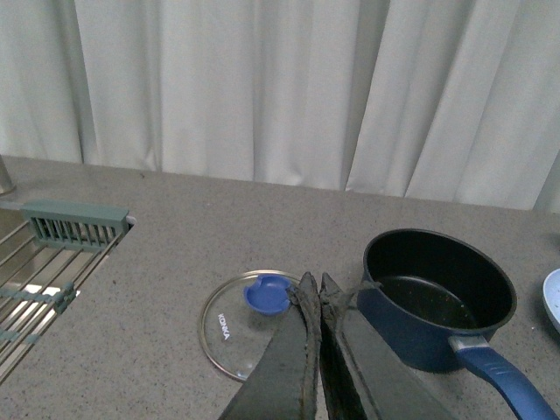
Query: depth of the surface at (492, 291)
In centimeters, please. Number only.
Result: 42.5
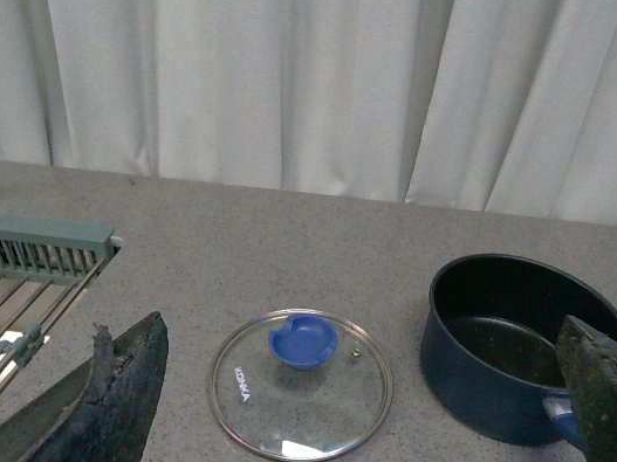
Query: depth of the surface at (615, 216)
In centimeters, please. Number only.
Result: 70.4
